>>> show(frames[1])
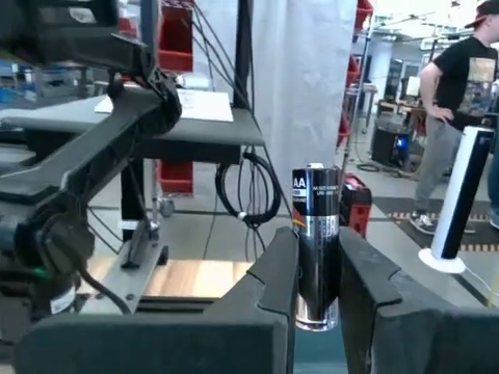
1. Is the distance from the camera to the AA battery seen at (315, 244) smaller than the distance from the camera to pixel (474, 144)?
Yes.
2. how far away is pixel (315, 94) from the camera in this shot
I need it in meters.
1.85
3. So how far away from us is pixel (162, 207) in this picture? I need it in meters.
2.51
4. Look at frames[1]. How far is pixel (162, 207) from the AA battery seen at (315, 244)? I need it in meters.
2.50
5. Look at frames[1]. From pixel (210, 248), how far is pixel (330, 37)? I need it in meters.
1.41
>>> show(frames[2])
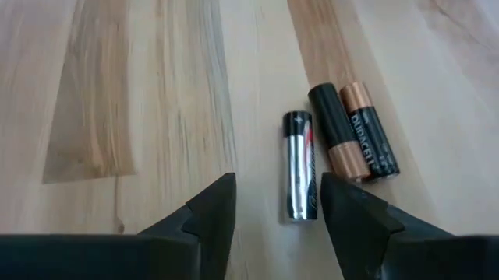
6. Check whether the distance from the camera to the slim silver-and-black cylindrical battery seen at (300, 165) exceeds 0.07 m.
Yes.
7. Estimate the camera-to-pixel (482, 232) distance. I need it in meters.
0.11
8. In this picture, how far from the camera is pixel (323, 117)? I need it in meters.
0.12
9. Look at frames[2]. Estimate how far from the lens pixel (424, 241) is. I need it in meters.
0.05
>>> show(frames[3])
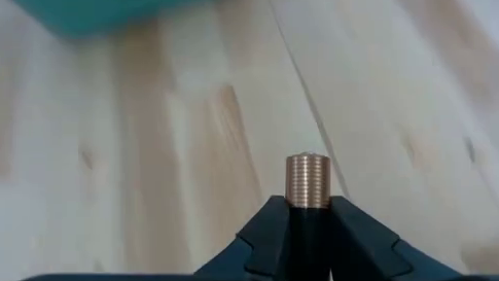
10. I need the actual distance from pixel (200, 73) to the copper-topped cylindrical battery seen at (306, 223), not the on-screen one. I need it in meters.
0.17
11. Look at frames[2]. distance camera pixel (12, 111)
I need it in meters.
0.12
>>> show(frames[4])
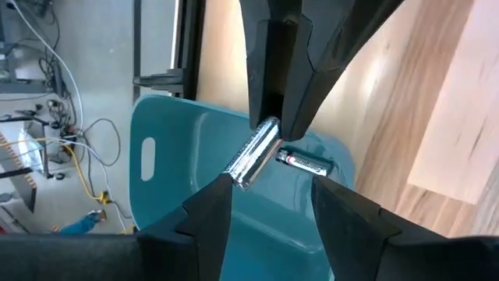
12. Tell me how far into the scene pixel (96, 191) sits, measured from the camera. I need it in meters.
2.19
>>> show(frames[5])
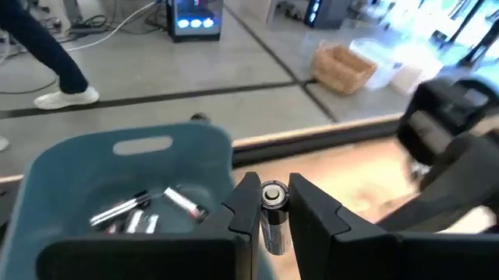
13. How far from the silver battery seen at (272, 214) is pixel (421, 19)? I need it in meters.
4.98
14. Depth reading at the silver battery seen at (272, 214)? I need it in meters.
0.10
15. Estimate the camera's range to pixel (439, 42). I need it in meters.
3.56
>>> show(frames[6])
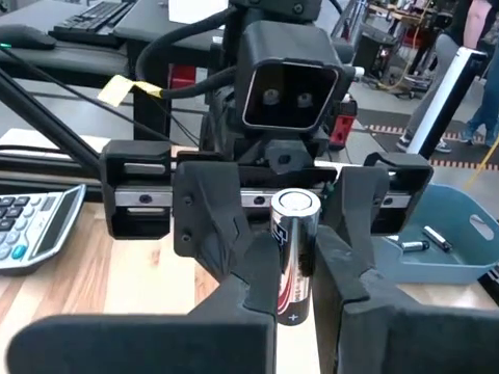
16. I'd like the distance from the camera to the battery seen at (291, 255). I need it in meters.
0.10
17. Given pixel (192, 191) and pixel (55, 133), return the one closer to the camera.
pixel (192, 191)
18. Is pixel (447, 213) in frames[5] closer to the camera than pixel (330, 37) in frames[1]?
Yes.
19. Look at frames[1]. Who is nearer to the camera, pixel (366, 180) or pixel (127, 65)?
pixel (127, 65)
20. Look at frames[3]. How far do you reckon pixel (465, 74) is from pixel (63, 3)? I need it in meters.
0.27
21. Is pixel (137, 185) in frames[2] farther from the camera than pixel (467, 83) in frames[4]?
No.
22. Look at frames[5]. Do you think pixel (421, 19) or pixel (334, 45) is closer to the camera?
pixel (334, 45)
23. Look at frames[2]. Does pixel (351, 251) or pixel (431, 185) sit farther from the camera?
pixel (431, 185)
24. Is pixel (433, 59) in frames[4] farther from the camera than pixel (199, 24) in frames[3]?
No.
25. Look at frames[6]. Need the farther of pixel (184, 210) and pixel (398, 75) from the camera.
pixel (398, 75)
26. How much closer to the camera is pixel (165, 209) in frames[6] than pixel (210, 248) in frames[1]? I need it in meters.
1.94
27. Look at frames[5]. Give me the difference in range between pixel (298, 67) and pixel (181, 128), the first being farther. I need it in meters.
2.13
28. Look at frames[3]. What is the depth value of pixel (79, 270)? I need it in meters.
0.18
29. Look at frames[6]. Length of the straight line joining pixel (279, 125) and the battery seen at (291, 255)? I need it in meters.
0.10
